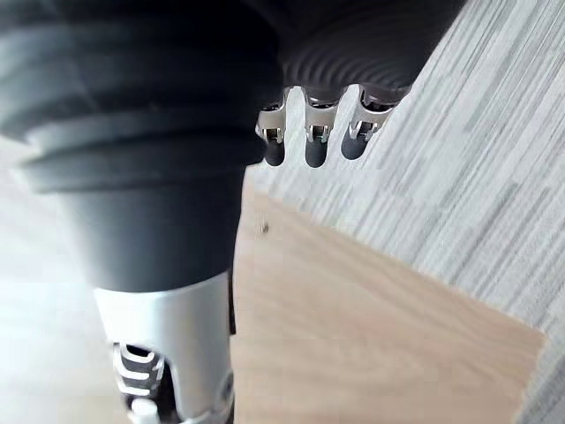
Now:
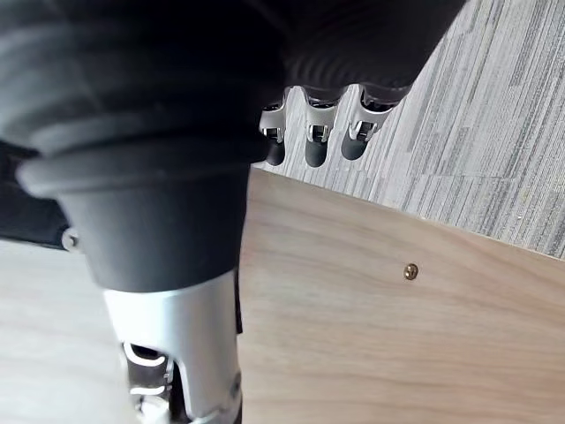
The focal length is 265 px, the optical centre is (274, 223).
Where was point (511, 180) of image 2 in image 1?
[444, 210]
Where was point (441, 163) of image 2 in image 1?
[399, 185]
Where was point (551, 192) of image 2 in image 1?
[468, 226]
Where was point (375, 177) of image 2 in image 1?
[347, 188]
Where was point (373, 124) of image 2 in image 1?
on the gripper
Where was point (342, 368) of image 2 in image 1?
hidden
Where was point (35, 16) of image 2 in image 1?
on the gripper
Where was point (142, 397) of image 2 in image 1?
on the gripper
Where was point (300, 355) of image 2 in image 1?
hidden
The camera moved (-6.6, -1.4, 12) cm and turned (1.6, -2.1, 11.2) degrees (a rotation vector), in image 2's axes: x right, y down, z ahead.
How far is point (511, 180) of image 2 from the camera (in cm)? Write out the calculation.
Match in image 1: (444, 210)
Lens distortion: small
With the camera's turn undone = (444, 210) rotated by (-1.6, 2.1, -11.2) degrees = (452, 183)
Shift in x = 452 − 511 = -59 px
Pixels from centre = 452 − 274 = 178 px
Depth = (focal length × move right − pixels from centre × move ahead) ÷ shift = (265 × (-6.6) − 178 × 12) ÷ (-59) = (-1749 − 2136) ÷ (-59) = -3885 ÷ (-59) = 65.8 cm
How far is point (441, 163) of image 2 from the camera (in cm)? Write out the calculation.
Match in image 1: (399, 185)
Lens distortion: small
With the camera's turn undone = (399, 185) rotated by (-1.6, 2.1, -11.2) degrees = (401, 167)
Shift in x = 401 − 441 = -40 px
Pixels from centre = 401 − 274 = 127 px
Depth = (focal length × move right − pixels from centre × move ahead) ÷ shift = (265 × (-6.6) − 127 × 12) ÷ (-40) = (-1749 − 1524) ÷ (-40) = -3273 ÷ (-40) = 81.8 cm
